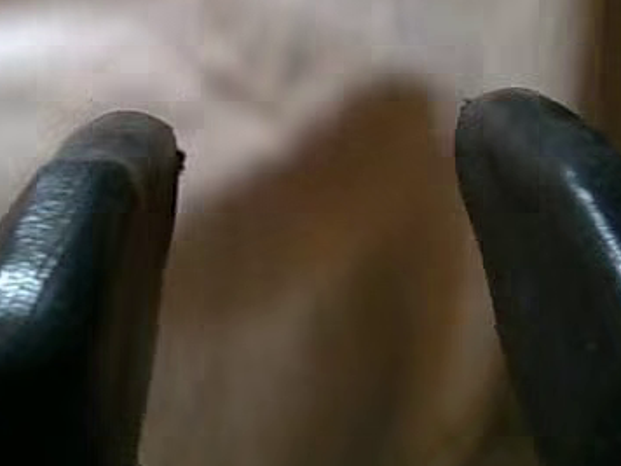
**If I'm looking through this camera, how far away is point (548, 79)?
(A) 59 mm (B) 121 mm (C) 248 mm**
B

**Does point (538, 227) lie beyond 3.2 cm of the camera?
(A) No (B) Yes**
B

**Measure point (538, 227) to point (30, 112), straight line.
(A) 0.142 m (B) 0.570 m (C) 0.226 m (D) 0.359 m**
A

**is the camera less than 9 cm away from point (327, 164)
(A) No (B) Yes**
A

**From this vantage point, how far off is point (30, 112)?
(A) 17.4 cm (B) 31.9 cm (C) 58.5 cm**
A

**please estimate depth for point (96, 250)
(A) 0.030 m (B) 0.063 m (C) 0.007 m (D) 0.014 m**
B

